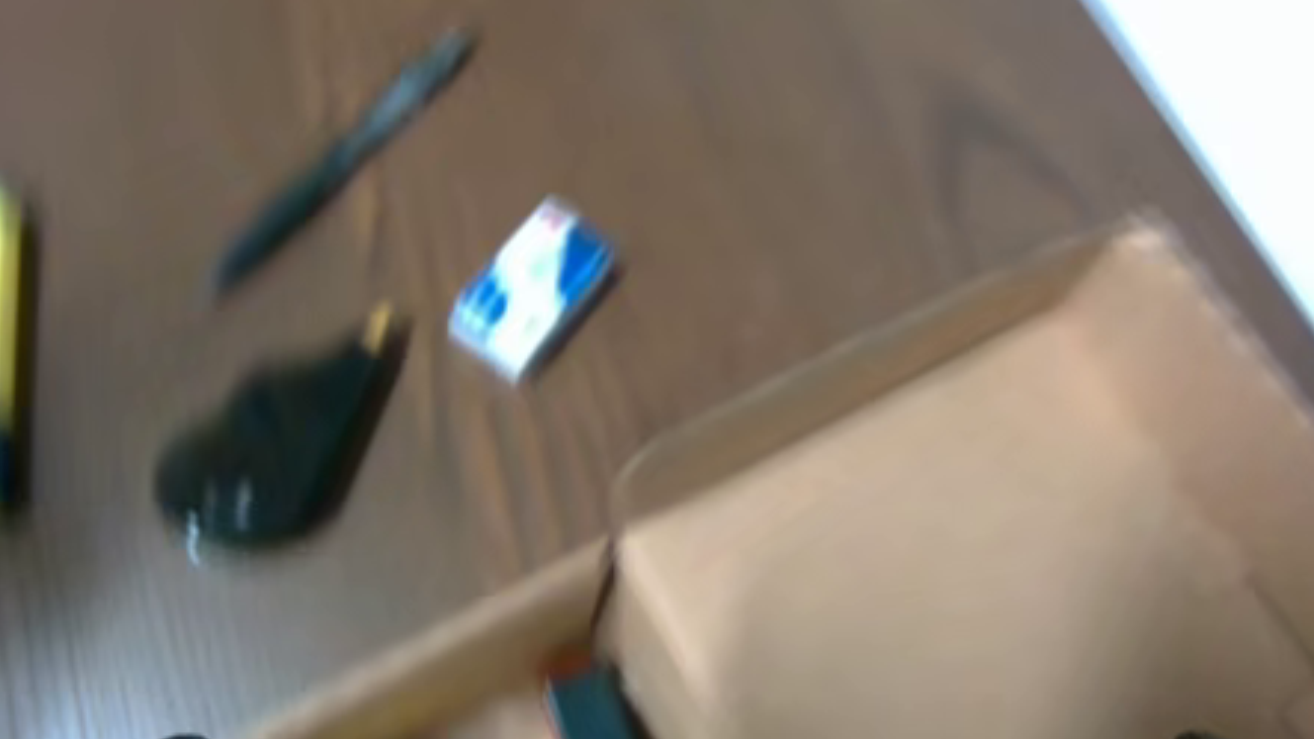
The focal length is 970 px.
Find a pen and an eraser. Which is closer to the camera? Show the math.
Pen: pixel (431, 69), depth ≈ 36.6 cm
Eraser: pixel (523, 304), depth ≈ 32.4 cm
Depths: 32.4 < 36.6
Answer: eraser
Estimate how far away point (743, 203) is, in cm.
37.0
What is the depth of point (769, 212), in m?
0.370
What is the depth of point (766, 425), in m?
0.214
